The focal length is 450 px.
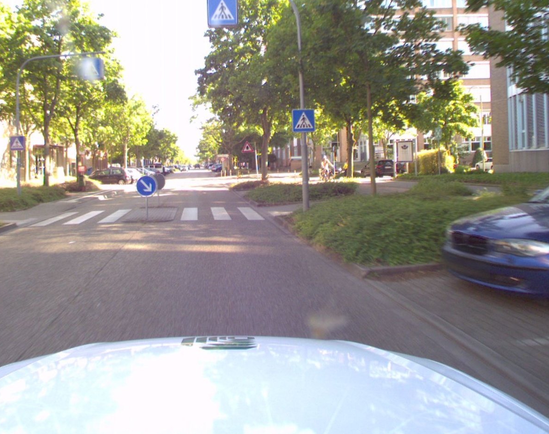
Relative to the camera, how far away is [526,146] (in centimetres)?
2592

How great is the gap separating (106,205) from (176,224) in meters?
8.25

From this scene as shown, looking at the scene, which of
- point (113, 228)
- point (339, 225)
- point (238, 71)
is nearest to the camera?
point (339, 225)

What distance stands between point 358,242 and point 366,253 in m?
0.27

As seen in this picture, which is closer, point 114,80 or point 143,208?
point 143,208

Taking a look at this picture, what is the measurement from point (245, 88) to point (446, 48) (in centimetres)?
1227

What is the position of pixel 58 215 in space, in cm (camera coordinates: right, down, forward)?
(-773, -2, 1517)

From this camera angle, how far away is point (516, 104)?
2635 centimetres

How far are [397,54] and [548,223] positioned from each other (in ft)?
28.7

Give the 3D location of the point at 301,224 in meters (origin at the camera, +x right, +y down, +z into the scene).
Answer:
(0.53, 0.14, 10.42)

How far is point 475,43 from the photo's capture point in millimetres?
11890

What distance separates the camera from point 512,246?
197 inches

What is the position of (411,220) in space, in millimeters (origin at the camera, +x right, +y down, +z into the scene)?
(1971, 27, 7141)

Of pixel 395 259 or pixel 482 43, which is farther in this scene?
pixel 482 43

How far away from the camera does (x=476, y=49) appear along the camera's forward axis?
11.8 m

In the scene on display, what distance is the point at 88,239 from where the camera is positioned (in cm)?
952

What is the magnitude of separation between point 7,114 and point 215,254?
24.7 meters

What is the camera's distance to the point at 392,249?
23.1 feet

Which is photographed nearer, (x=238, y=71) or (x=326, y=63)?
(x=326, y=63)

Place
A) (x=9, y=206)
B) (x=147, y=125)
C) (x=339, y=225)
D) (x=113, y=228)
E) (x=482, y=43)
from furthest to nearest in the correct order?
(x=147, y=125), (x=9, y=206), (x=482, y=43), (x=113, y=228), (x=339, y=225)

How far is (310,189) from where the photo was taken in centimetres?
1846

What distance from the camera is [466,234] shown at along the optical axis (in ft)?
17.9

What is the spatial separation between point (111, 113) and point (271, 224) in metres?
39.0
